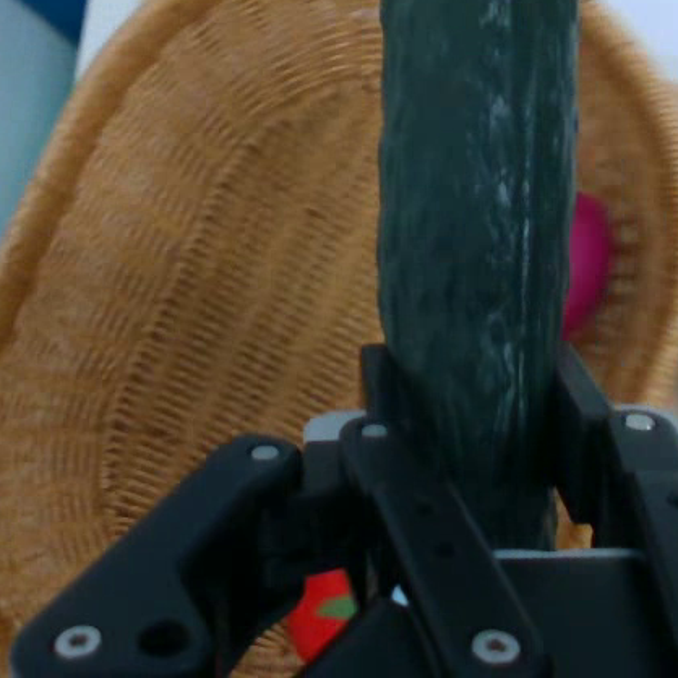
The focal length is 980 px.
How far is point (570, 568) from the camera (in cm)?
11.8
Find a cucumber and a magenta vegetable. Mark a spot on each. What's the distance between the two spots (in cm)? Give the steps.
Cucumber: pixel (480, 192), depth ≈ 16.4 cm
Magenta vegetable: pixel (586, 265), depth ≈ 38.8 cm
Difference in the image plane ≈ 8.1 cm
Depth difference = 38.8 - 16.4 = 22.4 cm
Straight-line distance = √(difference in the image plane² + depth difference²) = √(8.1² + 22.4²) = 23.8 cm
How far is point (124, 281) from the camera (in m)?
0.46
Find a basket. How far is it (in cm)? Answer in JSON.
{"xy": [150, 321], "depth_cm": 46.1}
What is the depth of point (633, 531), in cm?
12.1
